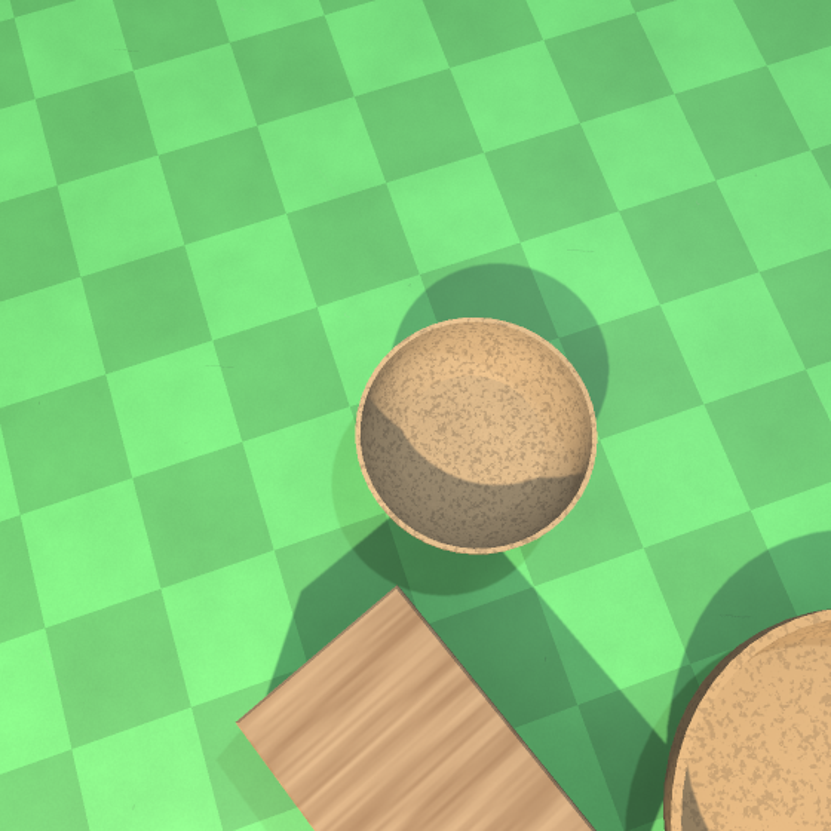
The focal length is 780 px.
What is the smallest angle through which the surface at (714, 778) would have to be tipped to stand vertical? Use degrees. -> 90
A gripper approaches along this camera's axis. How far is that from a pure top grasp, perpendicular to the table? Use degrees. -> 14
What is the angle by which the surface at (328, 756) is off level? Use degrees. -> 0
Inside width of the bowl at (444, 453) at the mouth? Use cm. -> 7.9
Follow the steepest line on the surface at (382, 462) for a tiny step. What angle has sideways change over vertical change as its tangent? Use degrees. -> 38
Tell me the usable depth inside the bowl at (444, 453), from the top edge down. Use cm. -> 2.6
